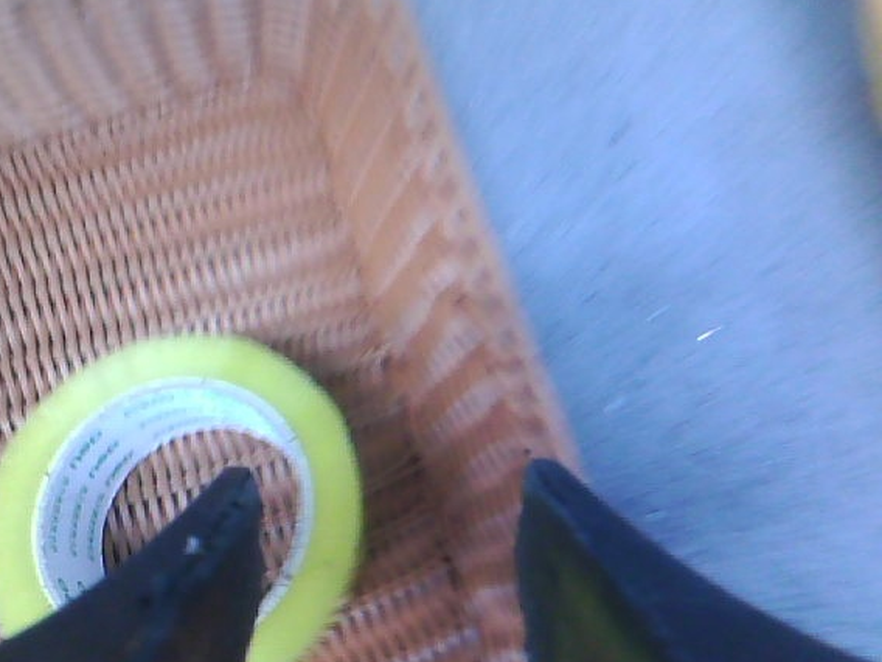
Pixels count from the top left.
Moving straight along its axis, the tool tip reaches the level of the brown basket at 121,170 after 21.1 centimetres.
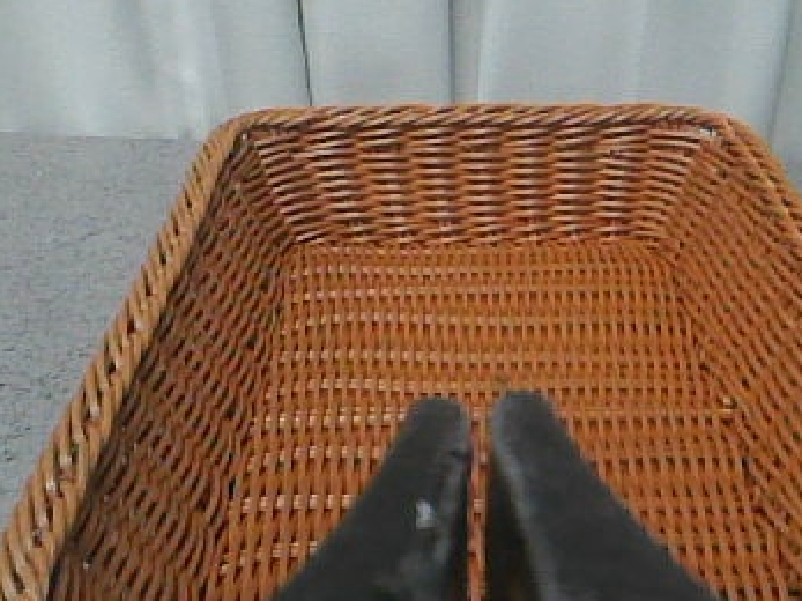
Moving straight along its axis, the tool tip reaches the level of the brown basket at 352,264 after 36.3 centimetres.
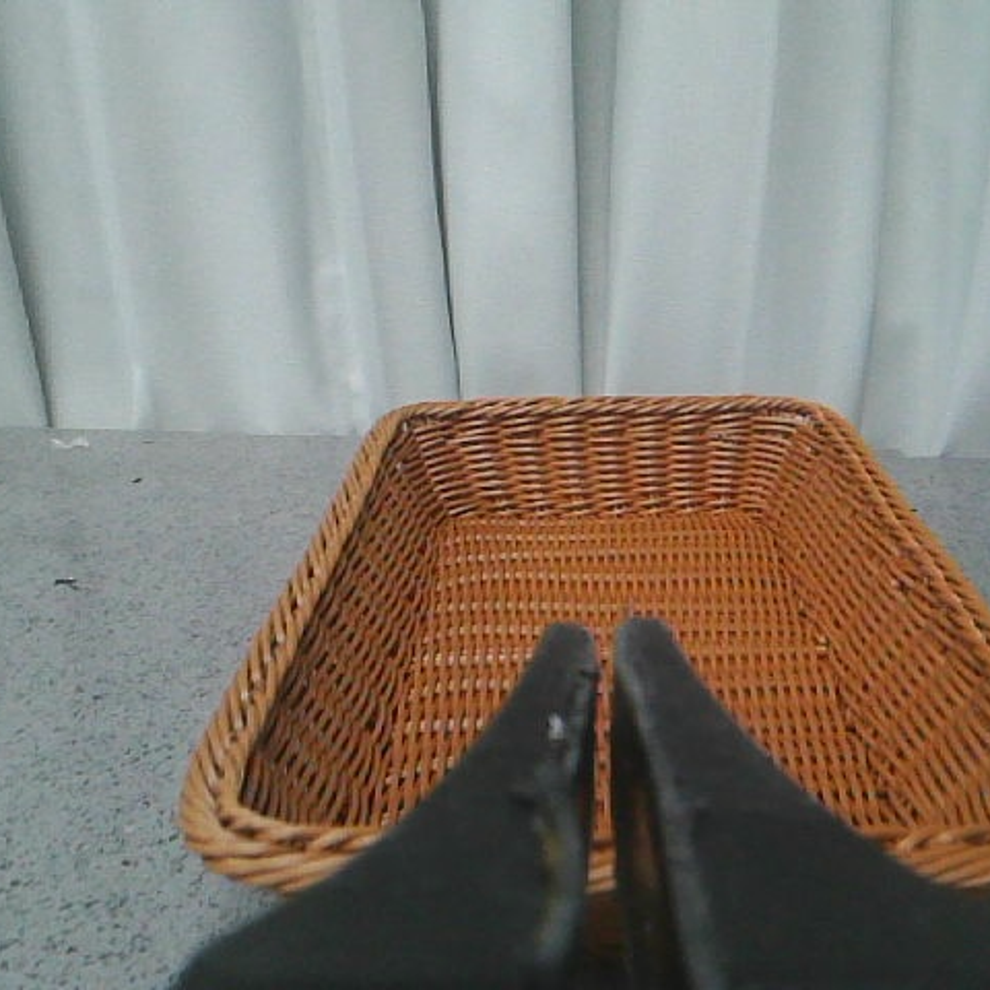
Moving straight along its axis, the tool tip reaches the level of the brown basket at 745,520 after 38.8 centimetres.
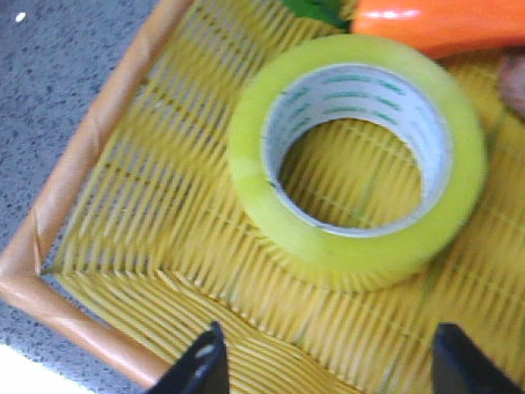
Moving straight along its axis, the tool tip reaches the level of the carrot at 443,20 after 19.6 centimetres.
